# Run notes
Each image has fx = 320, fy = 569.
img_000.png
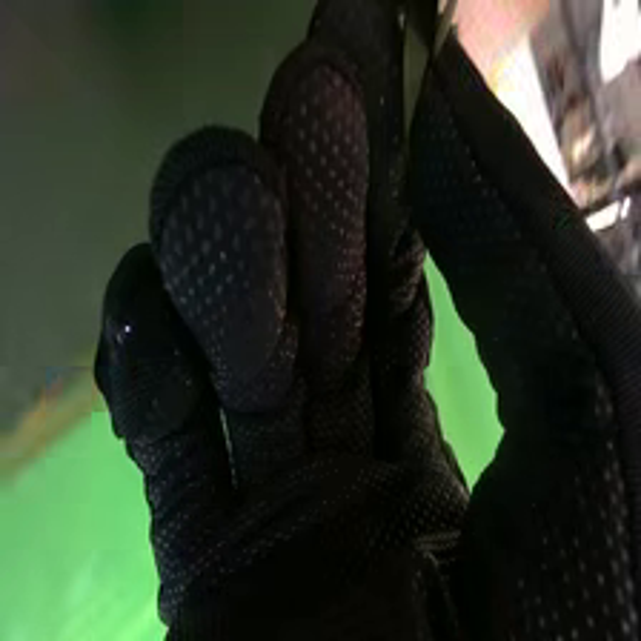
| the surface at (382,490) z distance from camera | 0.081 m |
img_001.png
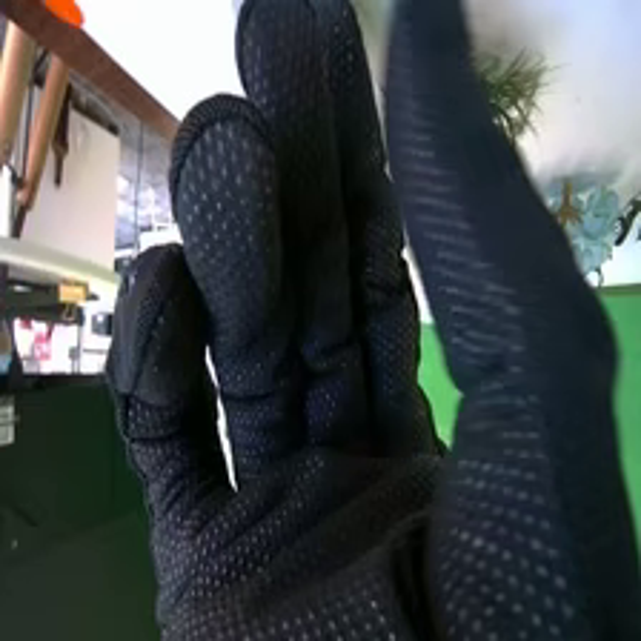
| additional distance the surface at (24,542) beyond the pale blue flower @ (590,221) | 0.290 m |
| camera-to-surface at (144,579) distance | 0.662 m |
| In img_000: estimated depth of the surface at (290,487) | 0.080 m |
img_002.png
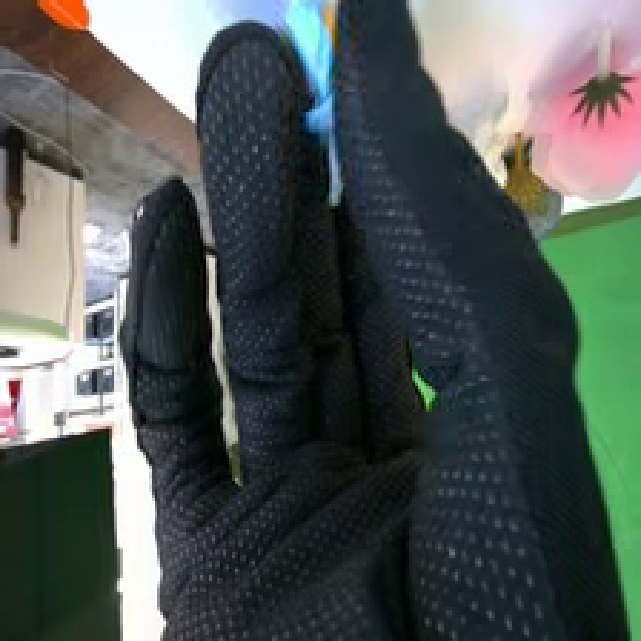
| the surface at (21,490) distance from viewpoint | 0.466 m |
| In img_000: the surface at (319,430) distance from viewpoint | 0.088 m |
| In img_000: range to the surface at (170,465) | 0.086 m |
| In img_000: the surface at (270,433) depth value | 0.082 m |
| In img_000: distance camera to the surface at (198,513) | 0.085 m |
